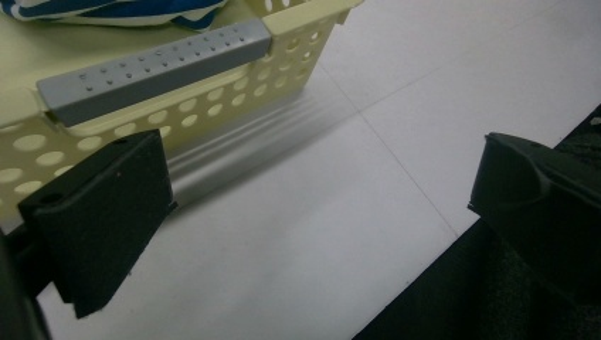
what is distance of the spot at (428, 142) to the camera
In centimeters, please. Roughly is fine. 22cm.
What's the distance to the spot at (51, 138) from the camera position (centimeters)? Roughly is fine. Maybe 12cm.
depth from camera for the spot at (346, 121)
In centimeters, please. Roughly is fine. It's roughly 22cm from the lens.
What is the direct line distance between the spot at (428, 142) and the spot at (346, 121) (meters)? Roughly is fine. ~0.06m
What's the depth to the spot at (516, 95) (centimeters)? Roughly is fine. Somewhere near 27cm.
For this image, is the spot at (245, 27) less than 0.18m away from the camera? yes
